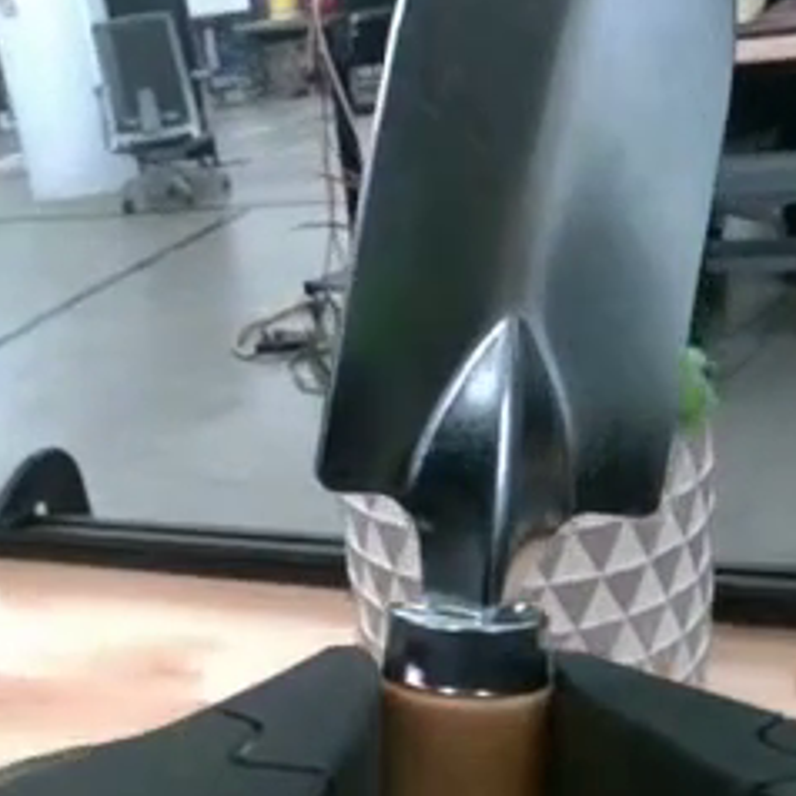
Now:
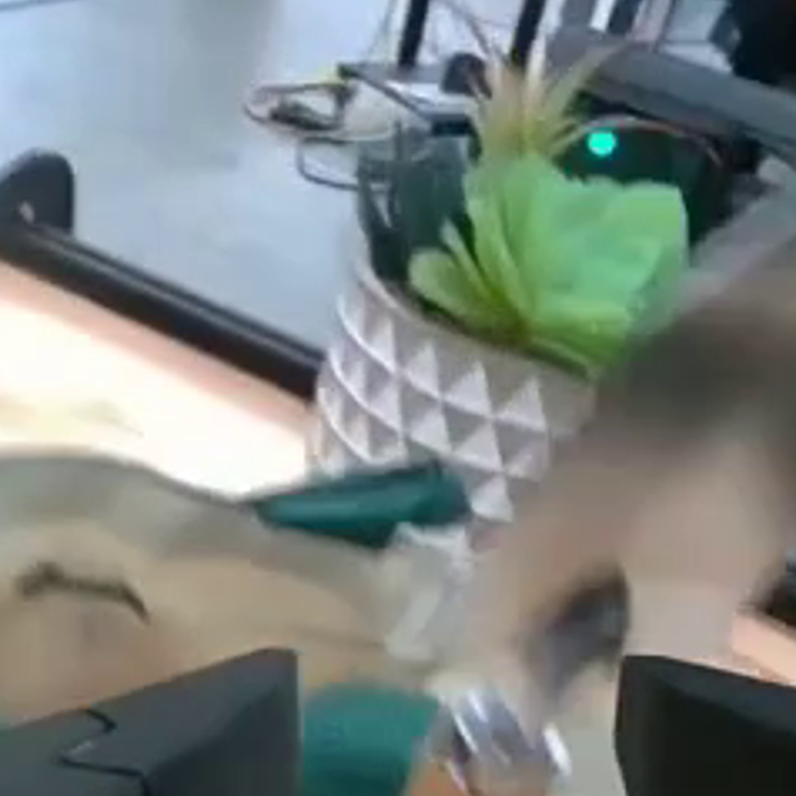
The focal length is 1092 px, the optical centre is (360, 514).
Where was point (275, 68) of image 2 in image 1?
[249, 308]
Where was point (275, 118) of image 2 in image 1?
[262, 351]
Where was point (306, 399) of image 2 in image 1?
[344, 587]
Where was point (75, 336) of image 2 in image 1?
[116, 606]
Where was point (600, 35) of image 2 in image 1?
hidden
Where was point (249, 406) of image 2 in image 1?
[291, 613]
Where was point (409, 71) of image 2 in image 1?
hidden
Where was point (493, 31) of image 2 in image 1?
hidden
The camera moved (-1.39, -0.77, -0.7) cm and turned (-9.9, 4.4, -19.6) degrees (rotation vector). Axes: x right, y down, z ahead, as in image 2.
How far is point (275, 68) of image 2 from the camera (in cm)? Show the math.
Match in image 1: (249, 308)
Lens distortion: small
Corrected for the turn = (249, 308) rotated by (9.9, -4.4, 19.6) degrees = (271, 63)
Shift in y = 63 - 68 = -5 px, too small to triangulate
Estimated depth ~ 375.9 cm
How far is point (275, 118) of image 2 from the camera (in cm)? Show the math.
Match in image 1: (262, 351)
Lens distortion: small
Corrected for the turn = (262, 351) rotated by (9.9, -4.4, 19.6) degrees = (269, 113)
Shift in x = 269 - 275 = -6 px, too small to triangulate
Estimated depth ~ 338.3 cm
